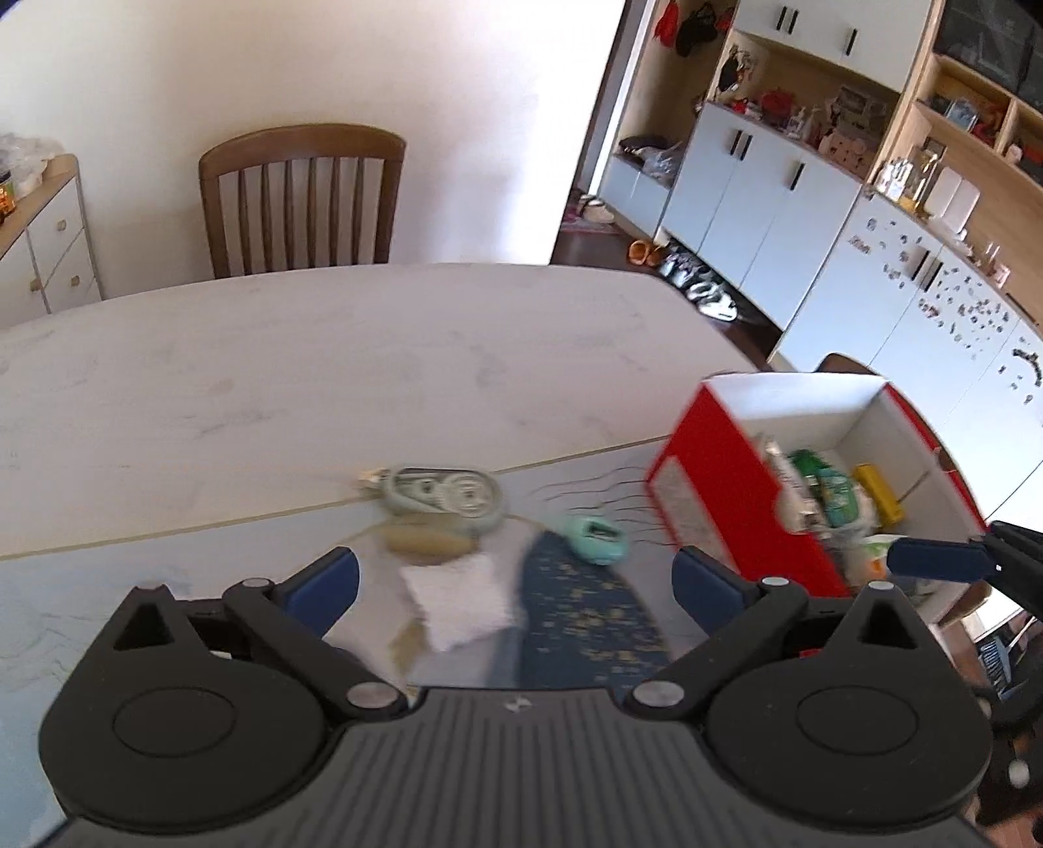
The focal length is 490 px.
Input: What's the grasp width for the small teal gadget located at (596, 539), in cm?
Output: Close to 3cm.
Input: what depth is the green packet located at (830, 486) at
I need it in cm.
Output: I'd estimate 38cm.
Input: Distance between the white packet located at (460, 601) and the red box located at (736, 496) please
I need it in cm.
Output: The distance is about 18cm.
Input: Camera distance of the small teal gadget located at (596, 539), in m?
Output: I'd estimate 0.31m.
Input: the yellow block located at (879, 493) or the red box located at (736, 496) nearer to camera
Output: The red box is closer.
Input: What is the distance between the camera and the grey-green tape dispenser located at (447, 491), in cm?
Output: The camera is 31cm from the grey-green tape dispenser located at (447, 491).
